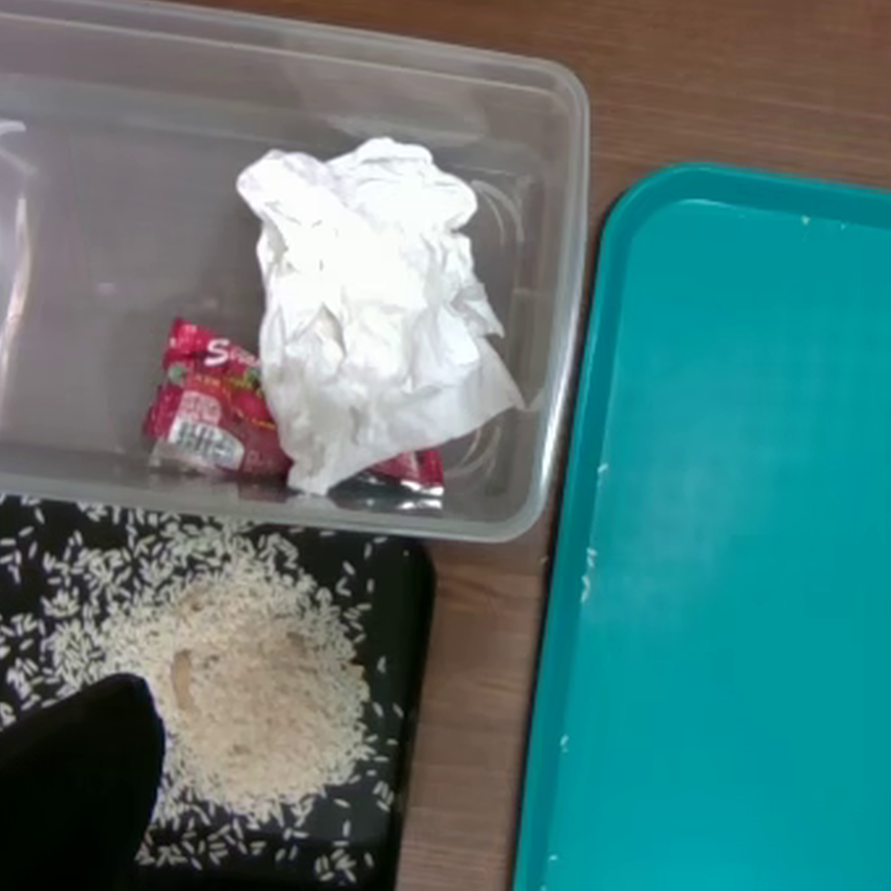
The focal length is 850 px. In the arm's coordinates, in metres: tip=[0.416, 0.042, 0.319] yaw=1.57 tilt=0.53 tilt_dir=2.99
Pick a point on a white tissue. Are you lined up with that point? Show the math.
White tissue: at (386, 378)
Spot straight below the gripper: (510, 536)
Gap right in the image ≈ -0.056 m
Gap up in the image ≈ 0.071 m
Image right, in the arm's axes = (cos(yaw), sin(yaw)) = (cos(1.57), sin(1.57)) = (0.001, 1.000)
Image up, in the arm's axes = (-sin(yaw), cos(yaw)) = (-1.000, 0.001)
Move = gap right × image right + gap up × image up = -0.056 × (0.001, 1.000) + 0.071 × (-1.000, 0.001) = (-0.071, -0.056) m
Goal = tip + move = (0.416, 0.042) + (-0.071, -0.056) = (0.345, -0.014) m
Distance to move = √((-0.071)² + (-0.056)²) = 0.090 m
Lined up (within 0.02 m)? 0.090 ≥ 0.02, so no
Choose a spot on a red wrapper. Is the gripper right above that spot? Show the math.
Red wrapper: at (210, 428)
Spot straight below the gripper: (510, 536)
Gap right in the image ≈ -0.134 m
Gap up in the image ≈ 0.049 m
Image right, in the arm's axes = (cos(yaw), sin(yaw)) = (cos(1.57), sin(1.57)) = (0.001, 1.000)
Image up, in the arm's axes = (-sin(yaw), cos(yaw)) = (-1.000, 0.001)
Move = gap right × image right + gap up × image up = -0.134 × (0.001, 1.000) + 0.049 × (-1.000, 0.001) = (-0.049, -0.134) m
Goal = tip + move = (0.416, 0.042) + (-0.049, -0.134) = (0.367, -0.092) m
Distance to move = √((-0.049)² + (-0.134)²) = 0.143 m
Lined up (within 0.02 m)? 0.143 ≥ 0.02, so no
